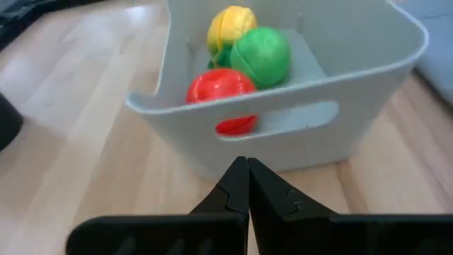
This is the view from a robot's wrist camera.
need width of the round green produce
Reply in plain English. roughly 4.7 cm
